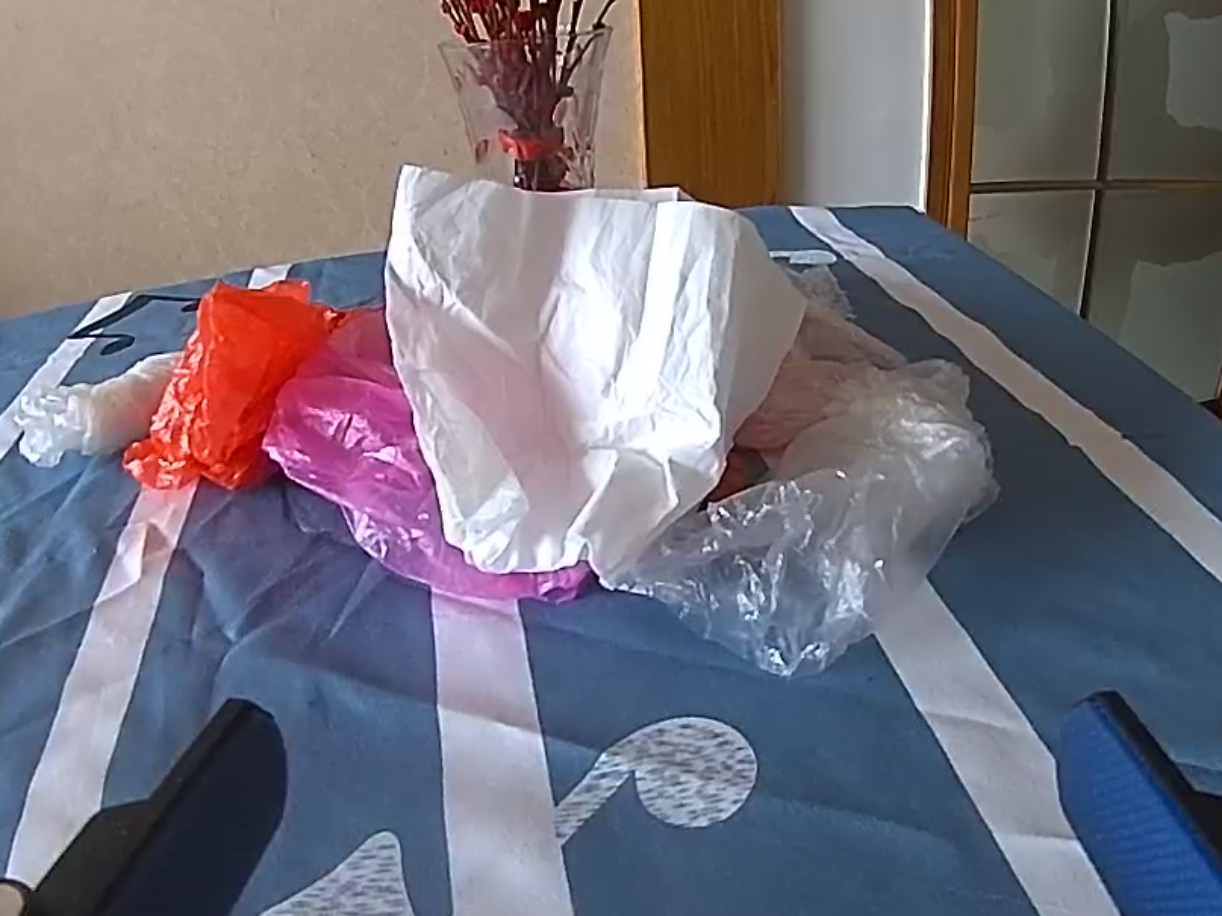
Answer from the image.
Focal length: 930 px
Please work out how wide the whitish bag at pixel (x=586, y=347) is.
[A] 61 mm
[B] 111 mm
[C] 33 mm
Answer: [B] 111 mm
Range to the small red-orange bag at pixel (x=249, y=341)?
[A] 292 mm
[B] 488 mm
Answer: [A] 292 mm
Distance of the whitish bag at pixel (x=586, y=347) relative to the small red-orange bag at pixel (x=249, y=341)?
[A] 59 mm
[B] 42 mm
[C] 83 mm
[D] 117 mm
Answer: [D] 117 mm
